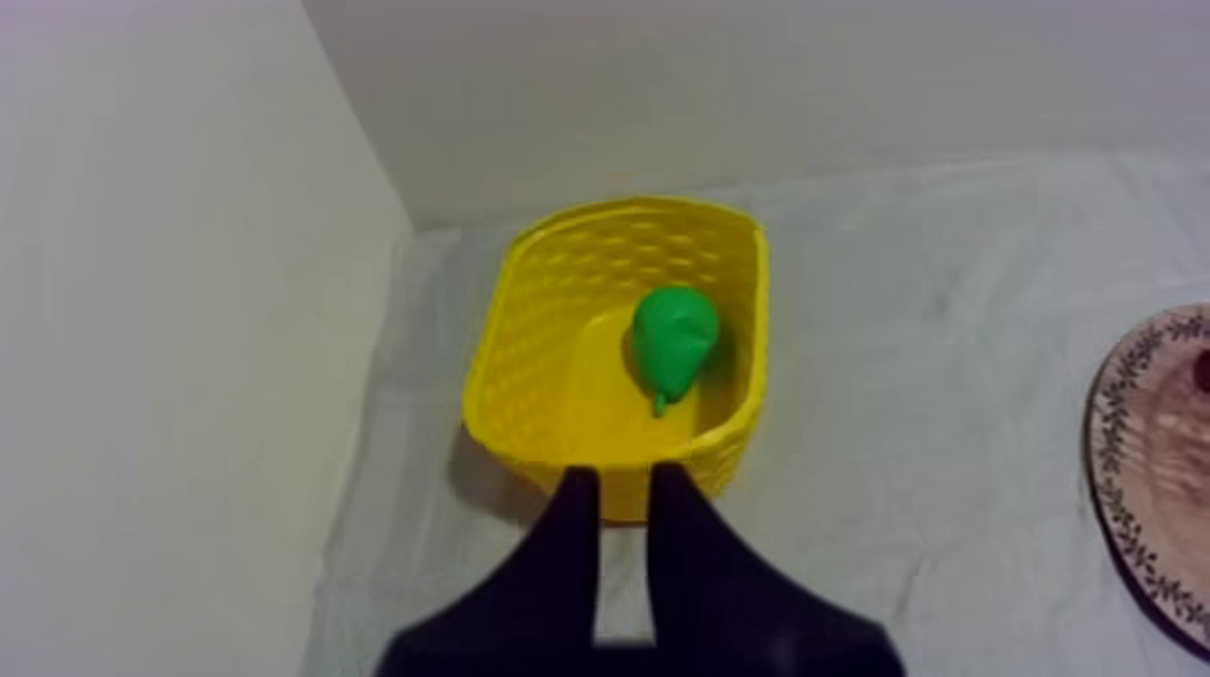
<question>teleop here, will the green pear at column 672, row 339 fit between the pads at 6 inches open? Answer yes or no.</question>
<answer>Yes.</answer>
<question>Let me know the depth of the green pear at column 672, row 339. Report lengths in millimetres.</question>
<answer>It's roughly 533 millimetres from the lens.</answer>
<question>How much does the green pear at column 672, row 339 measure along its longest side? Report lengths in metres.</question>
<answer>My estimate is 0.092 metres.</answer>
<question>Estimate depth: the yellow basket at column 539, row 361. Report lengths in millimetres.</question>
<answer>I'd say 553 millimetres.</answer>
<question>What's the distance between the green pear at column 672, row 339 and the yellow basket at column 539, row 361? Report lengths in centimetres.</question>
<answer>My estimate is 10.7 centimetres.</answer>
